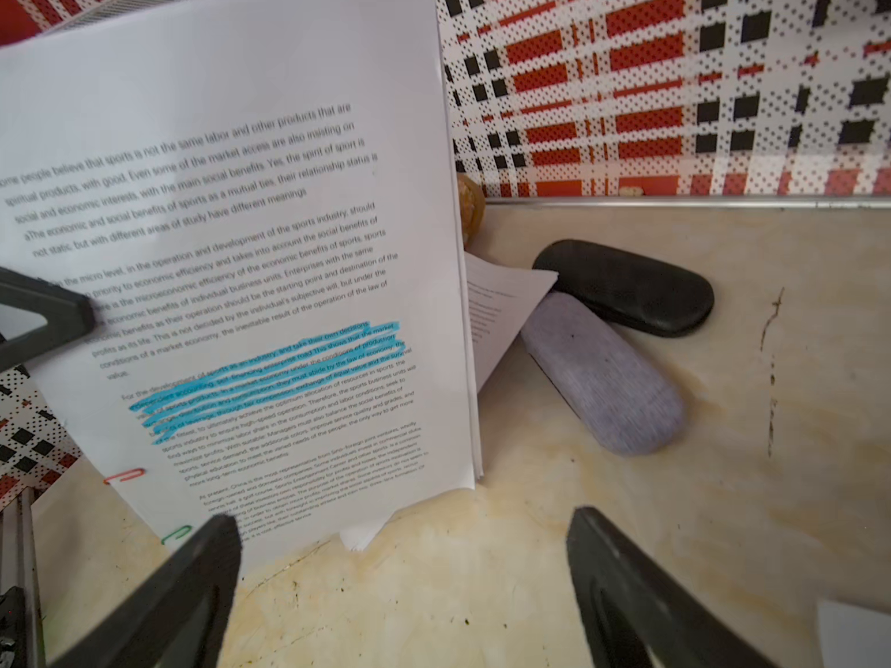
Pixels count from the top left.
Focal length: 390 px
1. Which way should the end effector shift to line up with the orange-red paperclip, left or right? Tell me briefly.
Going by the photo, left.
2. How far to the left or right of where the gripper is pointing is the grey case at 602,372? Tell me briefly.
6.1 inches to the right, roughly.
3. Does the end effector need a leftward or rightward shift to align with the black case at 627,286? Tell me briefly.
Right!
